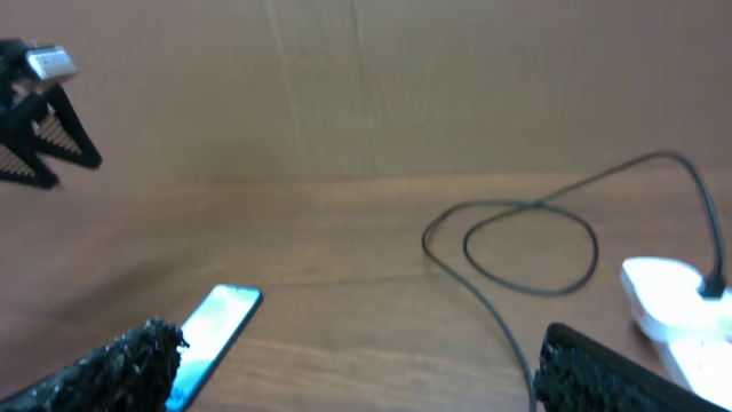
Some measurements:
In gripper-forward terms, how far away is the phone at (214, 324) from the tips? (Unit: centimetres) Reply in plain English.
The along-axis distance from the fingertips to the phone at (214, 324) works out to 26.3 cm.
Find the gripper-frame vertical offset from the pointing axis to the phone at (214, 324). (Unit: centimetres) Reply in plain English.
In the gripper's own frame, the vertical correction needed to align with the phone at (214, 324) is 23.6 cm down.
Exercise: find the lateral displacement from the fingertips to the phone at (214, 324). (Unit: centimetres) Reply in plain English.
The sideways correction needed to align the end effector with the phone at (214, 324) is 17.5 cm to the left.
